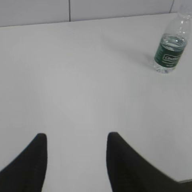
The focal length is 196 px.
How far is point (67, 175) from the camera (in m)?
0.351
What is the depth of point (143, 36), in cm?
65.9
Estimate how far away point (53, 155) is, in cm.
37.7
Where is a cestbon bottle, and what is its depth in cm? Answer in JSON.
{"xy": [171, 48], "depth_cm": 48.4}
